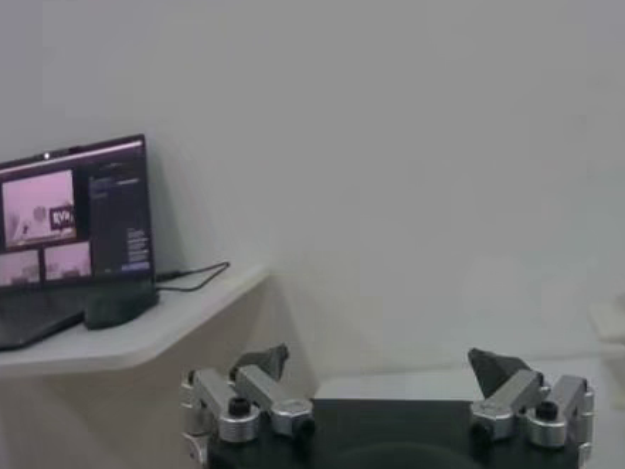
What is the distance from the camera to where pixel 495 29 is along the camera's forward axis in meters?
0.655

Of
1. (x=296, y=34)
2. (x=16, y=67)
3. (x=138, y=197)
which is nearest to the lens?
(x=296, y=34)

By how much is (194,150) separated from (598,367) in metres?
0.731

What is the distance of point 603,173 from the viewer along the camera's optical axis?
2.077 ft

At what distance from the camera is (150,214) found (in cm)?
82.5

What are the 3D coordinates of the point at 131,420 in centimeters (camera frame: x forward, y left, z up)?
(94.8, 35.4, -36.5)

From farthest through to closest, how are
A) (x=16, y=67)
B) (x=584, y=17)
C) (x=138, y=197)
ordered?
(x=16, y=67), (x=138, y=197), (x=584, y=17)

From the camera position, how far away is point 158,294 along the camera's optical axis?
687 mm

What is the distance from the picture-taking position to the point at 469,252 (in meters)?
0.706

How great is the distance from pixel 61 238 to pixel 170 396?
1.142 feet

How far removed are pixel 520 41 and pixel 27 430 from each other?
1195mm

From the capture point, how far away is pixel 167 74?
0.828 meters

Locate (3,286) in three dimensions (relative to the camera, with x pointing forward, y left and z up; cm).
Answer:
(90.9, 56.2, -9.6)

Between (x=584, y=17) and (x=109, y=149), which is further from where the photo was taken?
(x=109, y=149)

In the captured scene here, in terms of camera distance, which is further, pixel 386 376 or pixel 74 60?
pixel 74 60

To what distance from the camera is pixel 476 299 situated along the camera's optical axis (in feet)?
2.333

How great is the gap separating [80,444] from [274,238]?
2.029 ft

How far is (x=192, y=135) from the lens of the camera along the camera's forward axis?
32.61 inches

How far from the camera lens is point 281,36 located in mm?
758

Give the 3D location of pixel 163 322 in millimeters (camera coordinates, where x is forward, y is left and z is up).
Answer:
(577, 176, -105)

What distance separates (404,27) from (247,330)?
0.565 m

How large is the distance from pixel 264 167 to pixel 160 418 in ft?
1.735

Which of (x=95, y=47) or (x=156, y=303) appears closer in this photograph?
(x=156, y=303)
